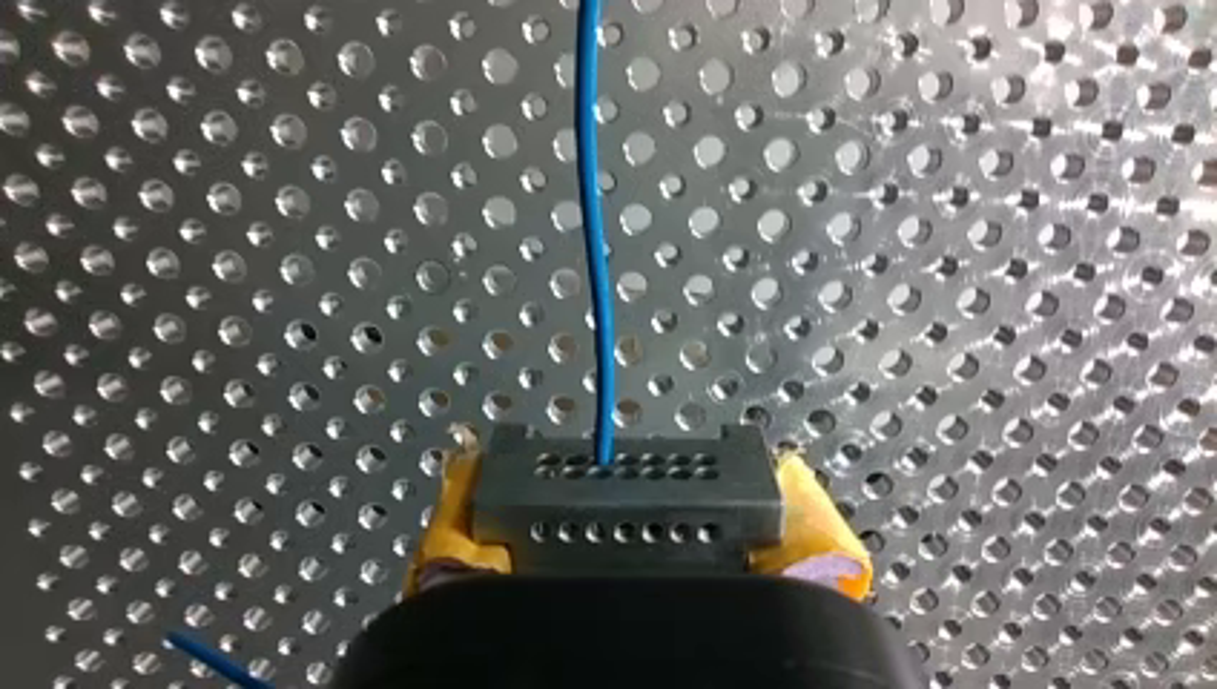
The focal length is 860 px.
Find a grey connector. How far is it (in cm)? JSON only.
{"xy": [624, 480], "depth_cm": 12.5}
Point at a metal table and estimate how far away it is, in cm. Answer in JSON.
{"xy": [1003, 288], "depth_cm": 25.5}
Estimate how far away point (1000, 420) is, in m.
0.266
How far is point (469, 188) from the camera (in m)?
0.250
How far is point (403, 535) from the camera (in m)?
0.282
